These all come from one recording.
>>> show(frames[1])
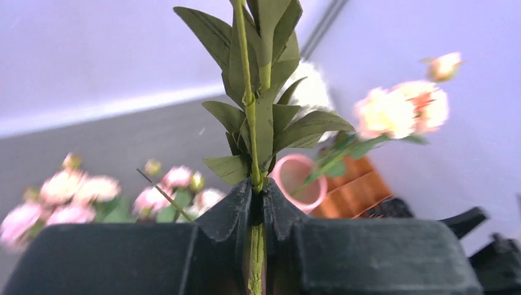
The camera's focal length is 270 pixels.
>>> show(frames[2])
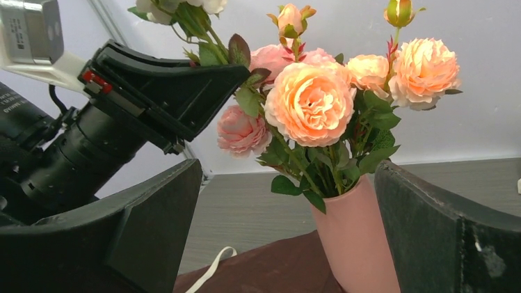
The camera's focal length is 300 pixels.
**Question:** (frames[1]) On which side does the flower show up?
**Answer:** left

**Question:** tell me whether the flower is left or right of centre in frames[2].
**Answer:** right

